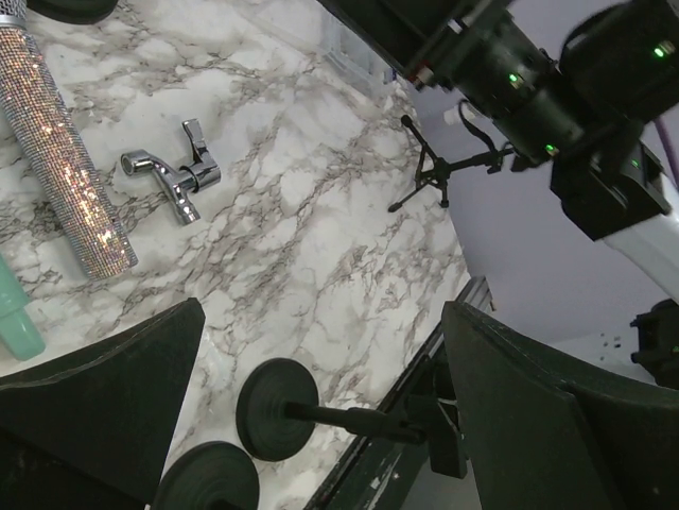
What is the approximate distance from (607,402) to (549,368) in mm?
26

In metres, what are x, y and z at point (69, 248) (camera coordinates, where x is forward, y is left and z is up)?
(0.333, 0.220, 0.010)

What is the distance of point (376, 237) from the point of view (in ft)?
2.146

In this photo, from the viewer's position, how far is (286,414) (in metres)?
0.449

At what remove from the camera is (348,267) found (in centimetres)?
59.3

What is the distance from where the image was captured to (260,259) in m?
0.477

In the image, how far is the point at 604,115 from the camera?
0.285 m

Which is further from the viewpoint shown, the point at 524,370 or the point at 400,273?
the point at 400,273

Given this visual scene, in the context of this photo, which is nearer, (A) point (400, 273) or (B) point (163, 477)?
(B) point (163, 477)

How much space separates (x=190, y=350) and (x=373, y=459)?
0.520 meters

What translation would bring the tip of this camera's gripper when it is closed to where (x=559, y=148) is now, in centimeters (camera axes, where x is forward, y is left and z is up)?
(16.0, -16.9, 10.2)

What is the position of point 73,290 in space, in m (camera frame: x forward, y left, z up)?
(0.331, 0.216, -0.024)

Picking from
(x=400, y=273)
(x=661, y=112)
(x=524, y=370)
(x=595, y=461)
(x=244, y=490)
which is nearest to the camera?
(x=595, y=461)

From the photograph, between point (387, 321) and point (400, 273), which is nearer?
point (387, 321)

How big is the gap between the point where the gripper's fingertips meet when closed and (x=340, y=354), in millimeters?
423

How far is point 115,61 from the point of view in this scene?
37.9 cm

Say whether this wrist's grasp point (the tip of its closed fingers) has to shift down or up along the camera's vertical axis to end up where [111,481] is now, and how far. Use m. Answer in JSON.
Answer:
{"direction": "down", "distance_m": 0.030}

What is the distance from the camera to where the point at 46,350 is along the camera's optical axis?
1.025 ft

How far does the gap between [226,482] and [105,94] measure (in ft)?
1.228

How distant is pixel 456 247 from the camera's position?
866 millimetres

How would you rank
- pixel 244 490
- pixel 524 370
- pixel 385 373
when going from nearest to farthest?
1. pixel 524 370
2. pixel 244 490
3. pixel 385 373

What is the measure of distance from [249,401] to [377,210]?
1.179 ft

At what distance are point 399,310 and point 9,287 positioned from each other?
20.29 inches

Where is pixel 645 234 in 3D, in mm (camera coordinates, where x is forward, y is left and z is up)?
(331, -245, 21)

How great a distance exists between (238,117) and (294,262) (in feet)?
0.600

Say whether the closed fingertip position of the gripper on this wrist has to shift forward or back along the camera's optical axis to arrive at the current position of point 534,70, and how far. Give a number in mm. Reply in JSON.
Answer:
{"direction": "forward", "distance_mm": 139}

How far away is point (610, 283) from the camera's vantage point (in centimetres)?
79.6
